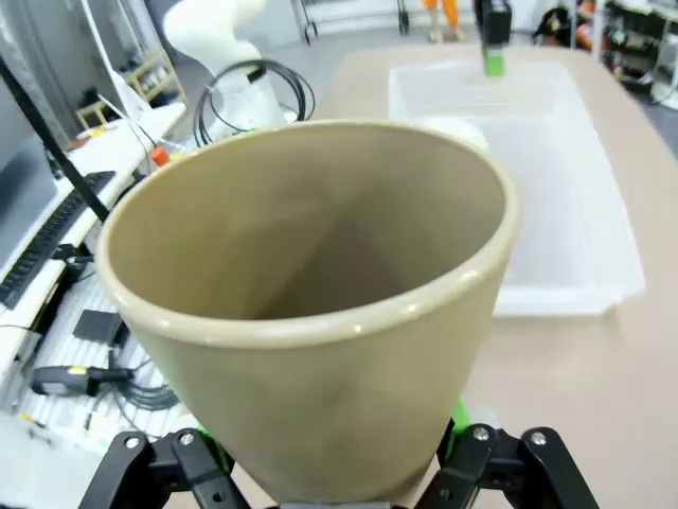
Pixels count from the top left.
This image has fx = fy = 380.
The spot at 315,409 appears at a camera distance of 6.2 cm.
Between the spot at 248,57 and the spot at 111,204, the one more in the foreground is the spot at 248,57.
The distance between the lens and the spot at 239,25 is 64.9 cm.
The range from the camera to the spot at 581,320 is 30.2 cm.
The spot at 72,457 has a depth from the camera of 34.3 cm.
